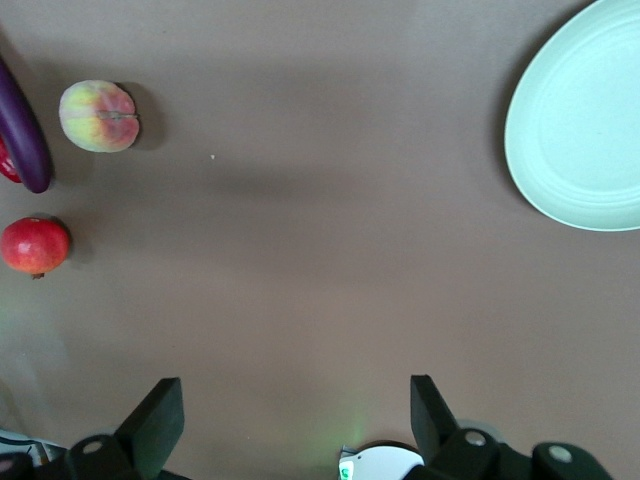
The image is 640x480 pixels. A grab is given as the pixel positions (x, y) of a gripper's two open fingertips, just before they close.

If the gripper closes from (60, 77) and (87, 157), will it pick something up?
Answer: No

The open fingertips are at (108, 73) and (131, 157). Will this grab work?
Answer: No

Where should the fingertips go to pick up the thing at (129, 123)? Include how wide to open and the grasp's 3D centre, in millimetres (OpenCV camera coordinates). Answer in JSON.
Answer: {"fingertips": [[86, 76], [107, 155]], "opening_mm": 86, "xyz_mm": [-252, -139, 430]}

